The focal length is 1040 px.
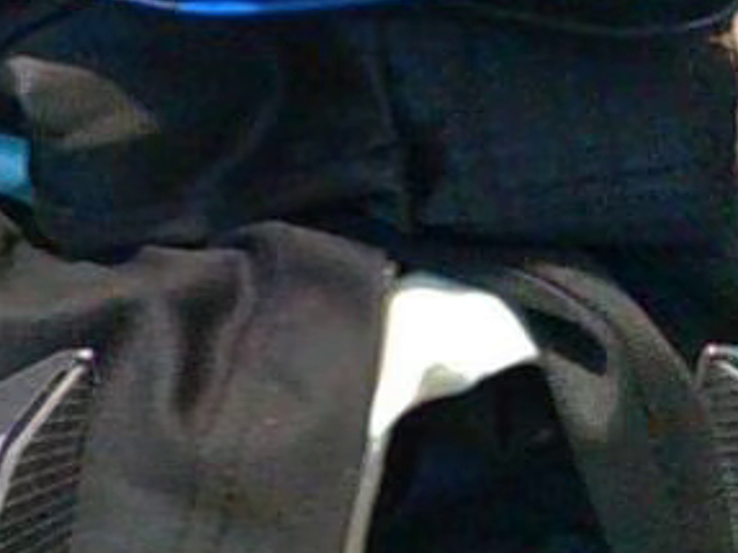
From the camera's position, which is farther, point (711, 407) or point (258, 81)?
point (258, 81)

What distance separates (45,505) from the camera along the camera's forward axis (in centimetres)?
8.9

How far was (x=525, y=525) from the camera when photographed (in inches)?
7.15

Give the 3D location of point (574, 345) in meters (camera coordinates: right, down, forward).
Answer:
(0.031, 0.010, 0.159)

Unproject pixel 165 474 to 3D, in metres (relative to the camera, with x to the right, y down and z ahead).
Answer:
(-0.029, 0.028, 0.148)

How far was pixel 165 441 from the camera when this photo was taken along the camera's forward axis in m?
0.149

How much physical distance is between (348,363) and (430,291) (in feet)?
0.064

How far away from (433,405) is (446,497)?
20mm

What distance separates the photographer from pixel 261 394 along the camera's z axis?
0.503ft

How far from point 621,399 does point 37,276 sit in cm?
9.2

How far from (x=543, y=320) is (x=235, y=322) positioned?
4.8 centimetres

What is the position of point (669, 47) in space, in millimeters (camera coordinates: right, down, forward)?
(43, -33, 153)

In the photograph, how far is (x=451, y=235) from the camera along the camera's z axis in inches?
6.71

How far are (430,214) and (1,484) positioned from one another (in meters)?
0.099

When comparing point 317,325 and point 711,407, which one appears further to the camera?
point 317,325

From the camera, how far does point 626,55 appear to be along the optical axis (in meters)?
0.154

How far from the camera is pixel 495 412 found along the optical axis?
0.166 m

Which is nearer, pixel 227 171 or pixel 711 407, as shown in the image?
pixel 711 407

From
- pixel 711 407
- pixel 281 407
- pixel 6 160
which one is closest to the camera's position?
pixel 711 407

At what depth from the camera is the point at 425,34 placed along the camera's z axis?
0.160 m

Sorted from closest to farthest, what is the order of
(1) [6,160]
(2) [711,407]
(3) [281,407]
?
1. (2) [711,407]
2. (3) [281,407]
3. (1) [6,160]

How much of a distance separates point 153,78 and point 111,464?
66mm

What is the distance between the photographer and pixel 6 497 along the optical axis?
0.078 m
